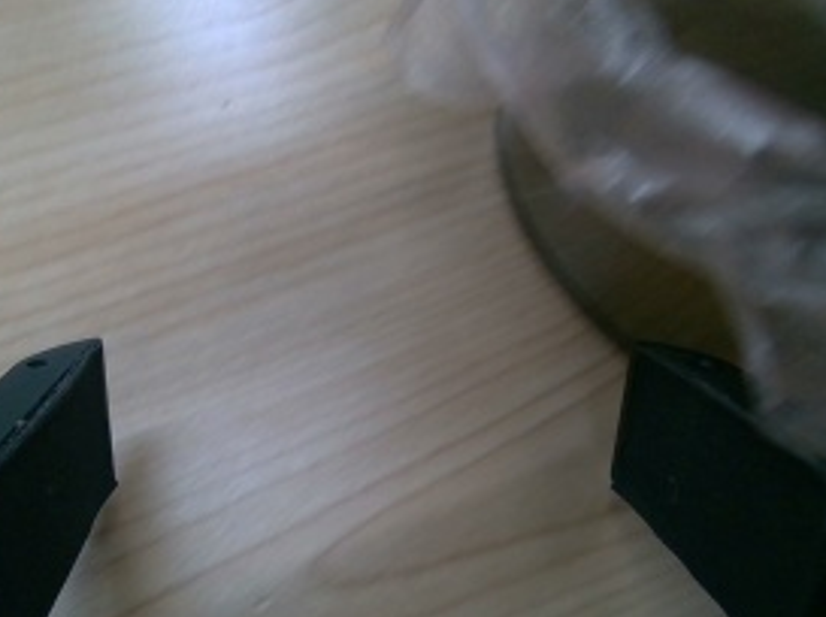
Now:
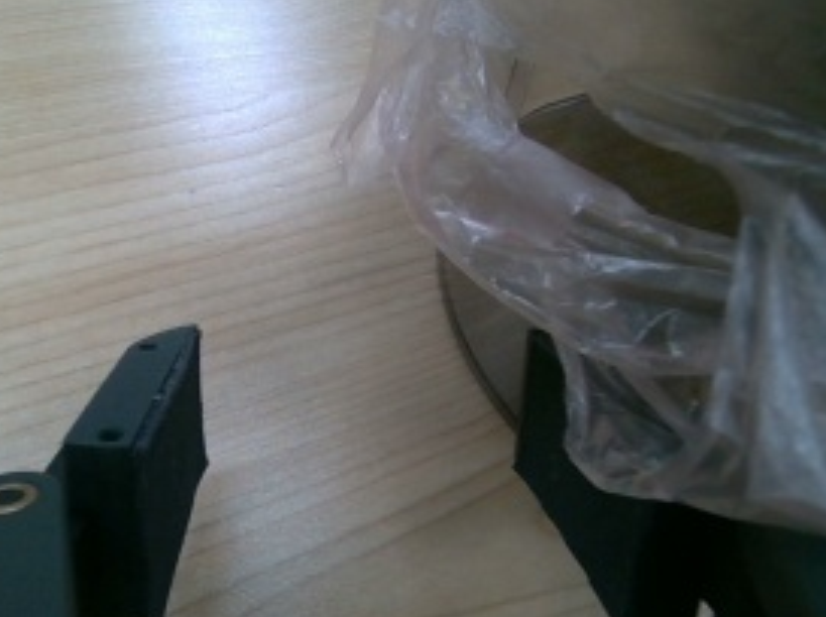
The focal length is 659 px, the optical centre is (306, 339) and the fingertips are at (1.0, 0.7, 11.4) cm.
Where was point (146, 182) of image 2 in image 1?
[176, 97]
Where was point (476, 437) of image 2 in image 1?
[560, 343]
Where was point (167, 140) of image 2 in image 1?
[193, 51]
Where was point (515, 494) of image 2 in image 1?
[606, 404]
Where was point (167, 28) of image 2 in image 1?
out of view
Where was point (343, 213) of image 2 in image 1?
[395, 115]
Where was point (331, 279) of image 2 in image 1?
[385, 188]
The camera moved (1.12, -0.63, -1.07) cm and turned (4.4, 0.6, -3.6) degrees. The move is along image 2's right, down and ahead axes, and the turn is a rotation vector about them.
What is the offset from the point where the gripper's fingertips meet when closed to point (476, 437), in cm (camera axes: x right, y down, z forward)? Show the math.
In image 1: (560, 343)
Lens distortion: small
With the camera's turn undone = (560, 343) rotated by (-4.4, -0.6, 3.6) degrees = (551, 409)
Parallax in x = 551 − 476 = 75 px
Pixels from centre = 551 − 306 = 245 px
Depth = (focal length × move right − pixels from centre × move ahead) ÷ parallax = (659 × 1.12 − 245 × (-1.07)) ÷ 75 = (738.08 − (-262.15)) ÷ 75 = 1000.23 ÷ 75 = 13.3 cm
Right of the camera = (x − centre x) × depth ÷ focal length = (476 − 306) × 13.3 ÷ 659 = 3.4 cm
Down from the camera = (y − centre y) × depth ÷ focal length = (437 − 339) × 13.3 ÷ 659 = 2.0 cm
Offset = (right, down, depth) − fingertips = (3.4, 2.0, 13.3) − (1.0, 0.7, 11.4) = (2.4, 1.3, 1.9) cm
Would closing now pinch that exact spot? maybe
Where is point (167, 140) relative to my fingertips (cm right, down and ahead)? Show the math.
In image 1: (193, 51)
Lens distortion: small
With the camera's turn undone = (193, 51) rotated by (-4.4, -0.6, 3.6) degrees = (206, 103)
Parallax in x = 206 − 167 = 39 px
Pixels from centre = 206 − 306 = -100 px
Depth = (focal length × move right − pixels from centre × move ahead) ÷ parallax = (659 × 1.12 − (-100) × (-1.07)) ÷ 39 = (738.08 − 107) ÷ 39 = 631.08 ÷ 39 = 16.2 cm
Right of the camera = (x − centre x) × depth ÷ focal length = (167 − 306) × 16.2 ÷ 659 = -3.4 cm
Down from the camera = (y − centre y) × depth ÷ focal length = (140 − 339) × 16.2 ÷ 659 = -4.9 cm
Offset = (right, down, depth) − fingertips = (-3.4, -4.9, 16.2) − (1.0, 0.7, 11.4) = (-4.4, -5.6, 4.8) cm
Would closing now pinch that exact spot? no
